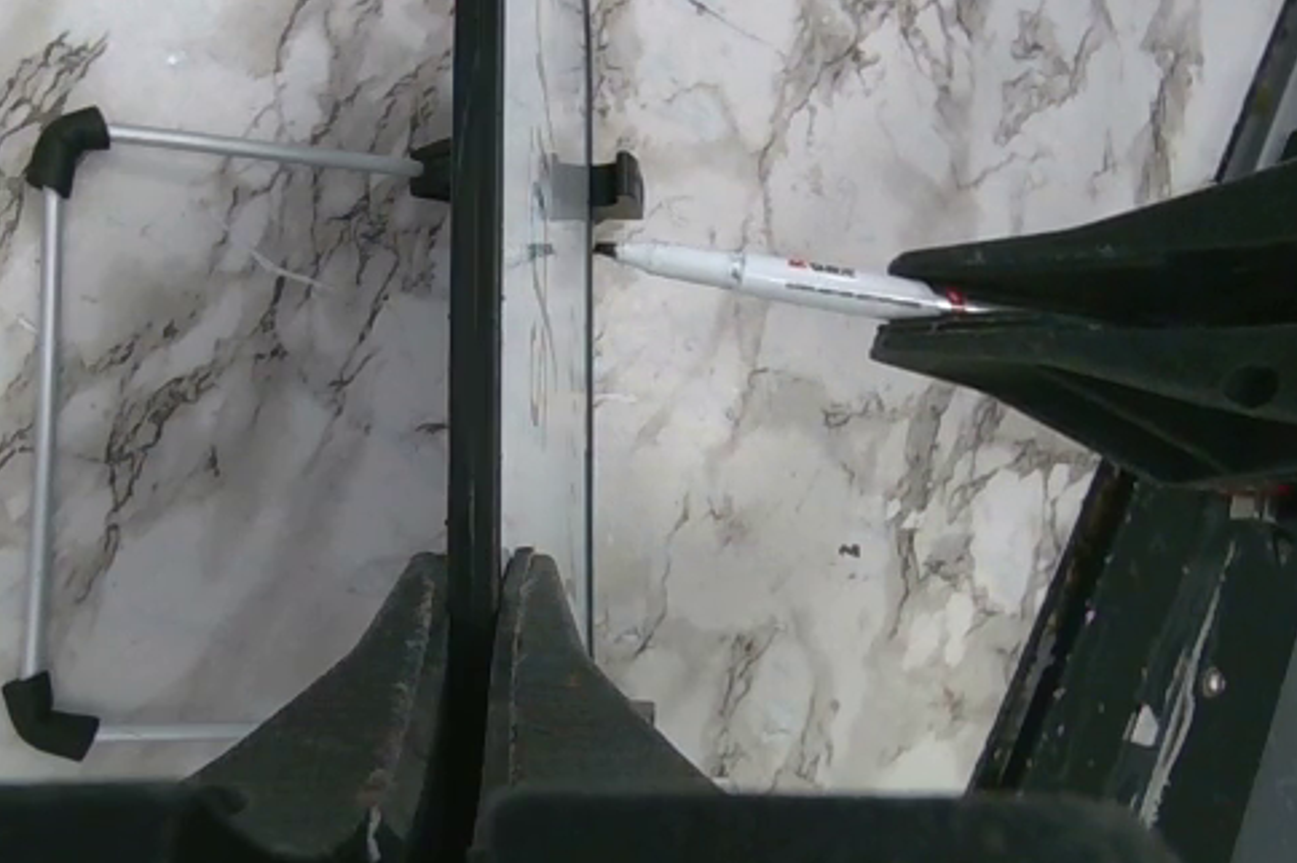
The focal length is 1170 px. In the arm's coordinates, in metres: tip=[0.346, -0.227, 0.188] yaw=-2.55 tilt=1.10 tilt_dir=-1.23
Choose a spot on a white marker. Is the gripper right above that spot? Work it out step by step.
White marker: pixel (783, 280)
Spot straight below the gripper: (215, 607)
Error right in the image ≈ 0.101 m
Error up in the image ≈ 0.071 m
Image right, in the arm's axes = (cos(yaw), sin(yaw)) = (cos(-2.55), sin(-2.55)) = (-0.830, -0.558)
Image up, in the arm's axes = (-sin(yaw), cos(yaw)) = (0.558, -0.830)
Move = error right * image right + error up * image up = 0.101 * (-0.830, -0.558) + 0.071 * (0.558, -0.830) = (-0.044, -0.115) m
Target = tip + move = (0.346, -0.227) + (-0.044, -0.115) = (0.302, -0.342) m
Distance to move = sqrt((-0.044)^2 + (-0.115)^2) = 0.123 m
Lined up (within 0.02 m)? 0.123 >= 0.02, so no
